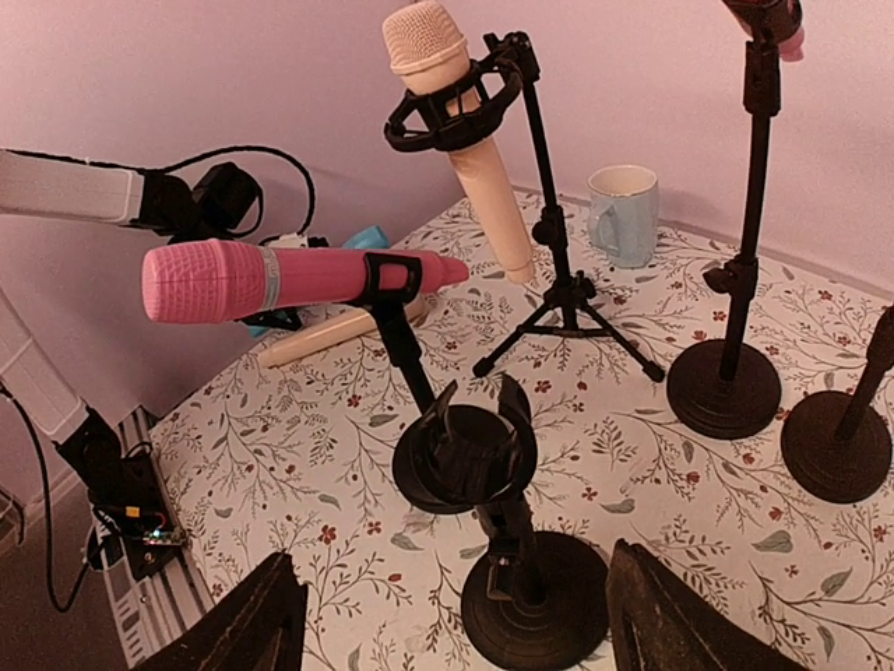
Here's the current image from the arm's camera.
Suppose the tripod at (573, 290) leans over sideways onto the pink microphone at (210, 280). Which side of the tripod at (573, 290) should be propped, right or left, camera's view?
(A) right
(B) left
B
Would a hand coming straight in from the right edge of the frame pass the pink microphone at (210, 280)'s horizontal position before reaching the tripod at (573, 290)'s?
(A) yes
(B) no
B
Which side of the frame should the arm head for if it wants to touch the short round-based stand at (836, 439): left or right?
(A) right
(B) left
A
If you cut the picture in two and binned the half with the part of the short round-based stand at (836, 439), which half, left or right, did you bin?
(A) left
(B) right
B
